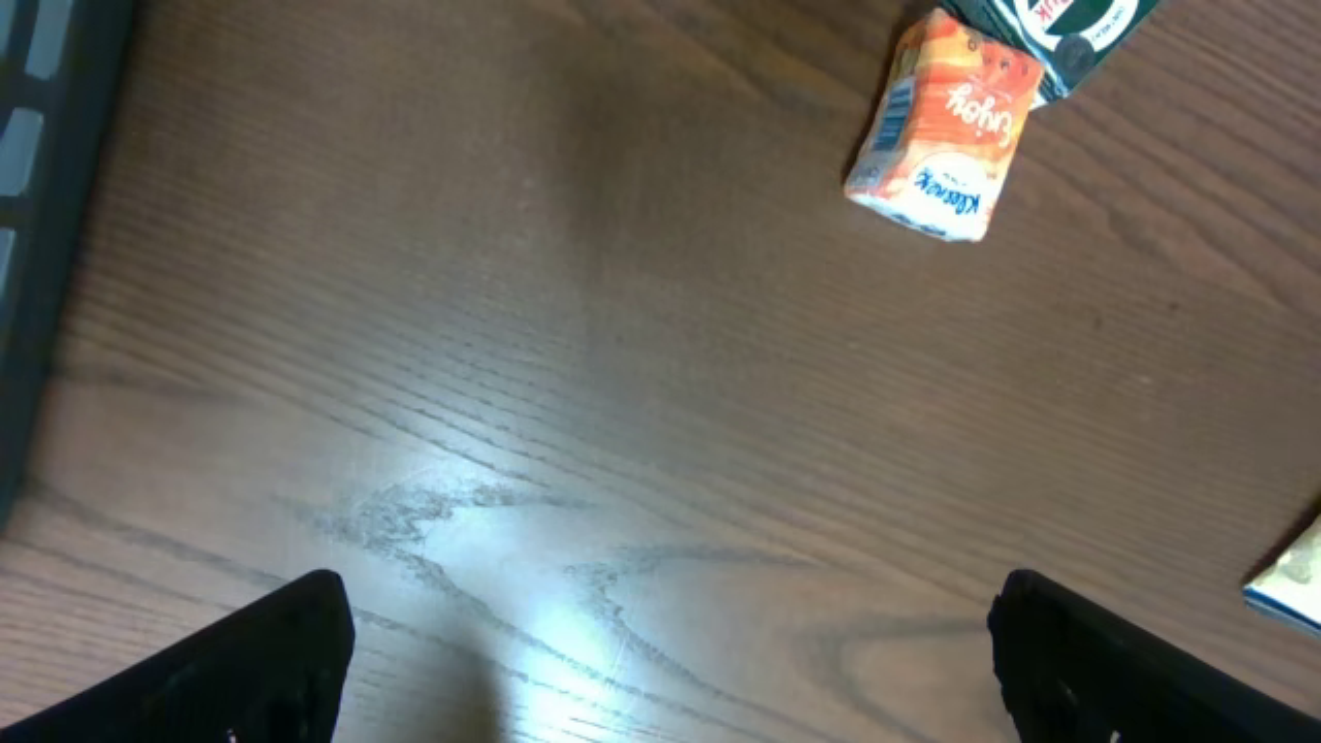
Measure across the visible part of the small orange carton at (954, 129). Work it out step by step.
Real size ≈ 5.4 cm
Endpoints: (881, 101), (1014, 152)
Apparent size = √((1014 − 881)² + (152 − 101)²) = 142 px
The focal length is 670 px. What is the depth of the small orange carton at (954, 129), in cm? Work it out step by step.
Distance from the camera = focal length × real size / apparent size = 670 × 5.4 / 142 = 25.5 cm
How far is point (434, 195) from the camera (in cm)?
25.7
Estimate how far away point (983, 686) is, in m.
0.327
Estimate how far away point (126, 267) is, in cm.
24.3
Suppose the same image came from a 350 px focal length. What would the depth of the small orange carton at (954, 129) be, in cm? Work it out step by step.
Distance from the camera = focal length × real size / apparent size = 350 × 5.4 / 142 = 13.3 cm
